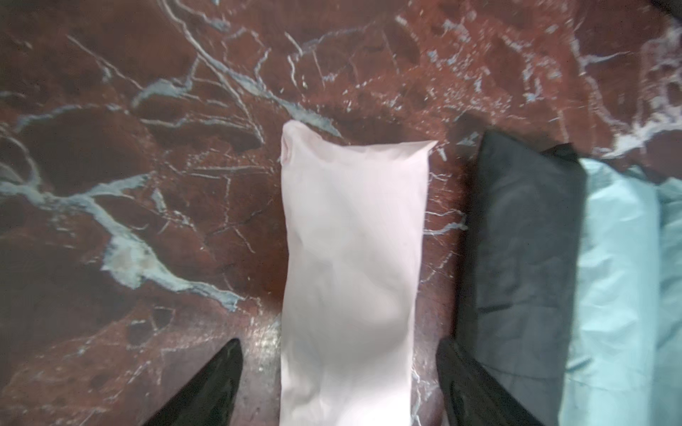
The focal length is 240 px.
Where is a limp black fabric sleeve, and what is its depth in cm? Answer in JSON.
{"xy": [515, 312], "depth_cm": 13.1}
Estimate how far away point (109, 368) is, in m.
0.12
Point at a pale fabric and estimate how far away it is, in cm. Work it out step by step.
Pixel: (353, 191)
Edge pixels: (287, 273), (417, 285)
Size in the image = sqrt((417 - 287)**2 + (285 - 273)**2) = 131 px
Actual size ~ 5.8 cm
Distance = focal length * actual size / size in the image = 240 * 5.8 / 131 = 10.6 cm
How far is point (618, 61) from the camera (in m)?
0.19
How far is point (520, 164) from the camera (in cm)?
12.9
